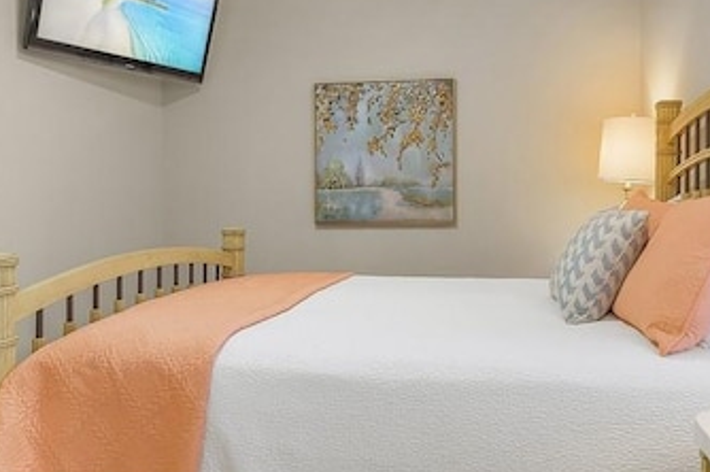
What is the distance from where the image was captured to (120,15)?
10.2 ft

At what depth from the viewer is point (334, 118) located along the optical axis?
150 inches

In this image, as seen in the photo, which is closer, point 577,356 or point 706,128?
point 577,356

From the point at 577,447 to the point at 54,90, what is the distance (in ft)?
9.44

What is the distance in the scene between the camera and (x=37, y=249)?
304 centimetres

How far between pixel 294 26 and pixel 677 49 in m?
2.22

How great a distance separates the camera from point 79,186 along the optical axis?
334 cm

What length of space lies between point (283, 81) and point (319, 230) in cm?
96

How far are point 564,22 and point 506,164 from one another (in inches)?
34.7

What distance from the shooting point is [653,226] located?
191 cm

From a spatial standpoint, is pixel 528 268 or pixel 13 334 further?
pixel 528 268

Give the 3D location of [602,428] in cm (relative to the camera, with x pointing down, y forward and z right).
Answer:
(41, 134, 53)

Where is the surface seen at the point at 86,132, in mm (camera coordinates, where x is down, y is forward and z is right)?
(-554, 3371, -1411)

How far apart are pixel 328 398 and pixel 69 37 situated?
7.60 ft

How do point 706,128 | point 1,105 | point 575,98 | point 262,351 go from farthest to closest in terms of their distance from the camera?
1. point 575,98
2. point 1,105
3. point 706,128
4. point 262,351

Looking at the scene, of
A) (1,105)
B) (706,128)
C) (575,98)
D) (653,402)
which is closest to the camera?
(653,402)

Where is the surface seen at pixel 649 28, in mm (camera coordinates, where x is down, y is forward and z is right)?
(-1118, 3206, 1587)

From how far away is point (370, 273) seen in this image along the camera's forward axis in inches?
153

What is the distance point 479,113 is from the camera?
3617 mm

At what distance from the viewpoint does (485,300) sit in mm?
2239

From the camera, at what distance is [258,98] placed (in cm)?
395

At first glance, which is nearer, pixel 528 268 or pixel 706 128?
pixel 706 128

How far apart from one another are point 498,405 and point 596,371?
231mm
